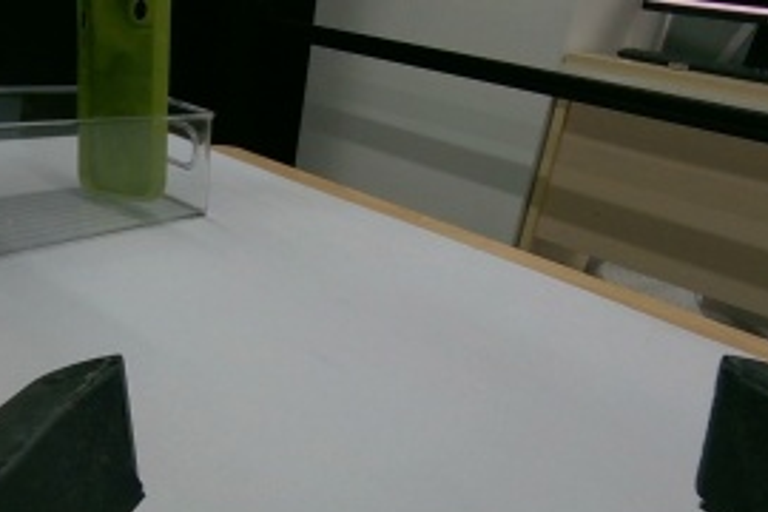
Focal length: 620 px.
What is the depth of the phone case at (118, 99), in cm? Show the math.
Real span ~ 5.9 cm
Endpoints: (78, 99), (166, 99)
Span in pixels = 166 - 78 = 88 px
Depth = focal length * real span / span in pixels = 620 * 5.9 / 88 = 41.6 cm
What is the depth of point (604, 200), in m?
1.404
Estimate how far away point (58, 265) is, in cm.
35.4
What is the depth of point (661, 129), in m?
1.277
